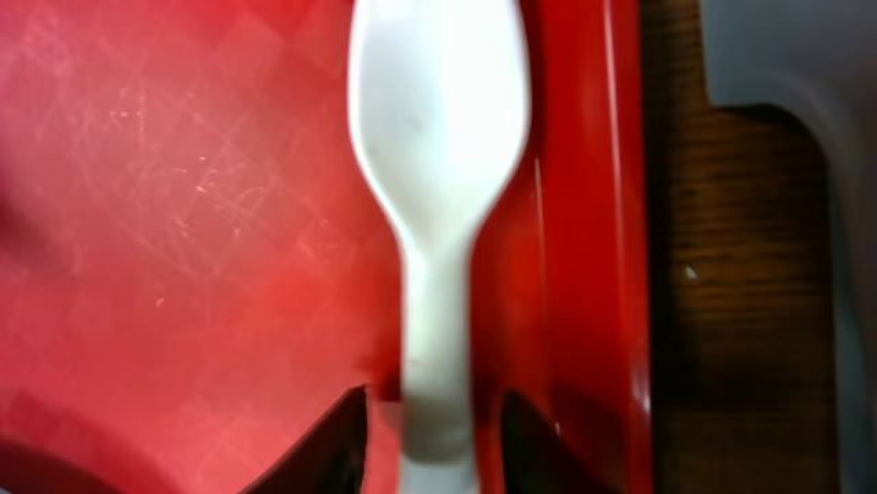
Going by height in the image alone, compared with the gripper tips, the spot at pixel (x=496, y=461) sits lower.
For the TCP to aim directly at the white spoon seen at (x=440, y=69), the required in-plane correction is 1 mm right and 67 mm up.
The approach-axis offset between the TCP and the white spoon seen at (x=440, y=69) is 13 mm.
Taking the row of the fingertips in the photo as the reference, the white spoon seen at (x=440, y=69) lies above it.
